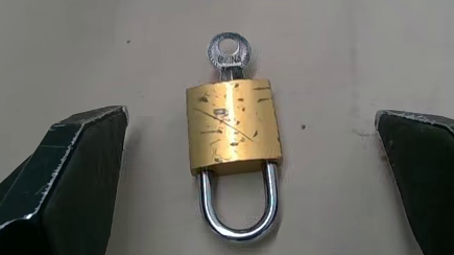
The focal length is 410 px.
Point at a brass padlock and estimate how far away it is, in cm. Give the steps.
Pixel: (233, 130)
Opposite edges: (189, 140), (278, 134)
Apparent size = sqrt((278 - 189)^2 + (140 - 134)^2) = 89 px
Physical size: about 2.2 cm
Depth = focal length * physical size / apparent size = 410 * 2.2 / 89 = 10.1 cm
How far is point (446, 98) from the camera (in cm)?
10.8
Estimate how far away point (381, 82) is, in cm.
11.1
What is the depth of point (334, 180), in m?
0.099
